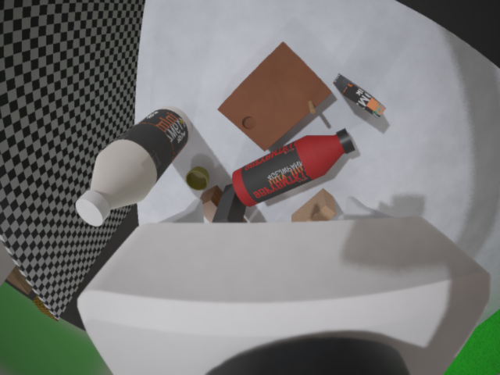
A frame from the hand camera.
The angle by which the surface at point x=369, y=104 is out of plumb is 90°.
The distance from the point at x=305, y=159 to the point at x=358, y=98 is 94 mm.
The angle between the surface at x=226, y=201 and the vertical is 0°.
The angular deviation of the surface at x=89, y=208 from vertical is 90°.
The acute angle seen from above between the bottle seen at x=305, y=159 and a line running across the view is 33°.
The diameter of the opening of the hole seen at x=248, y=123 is 17 mm.
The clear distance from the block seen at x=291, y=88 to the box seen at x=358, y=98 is 7 mm.
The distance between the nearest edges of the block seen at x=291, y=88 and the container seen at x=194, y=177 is 90 mm.
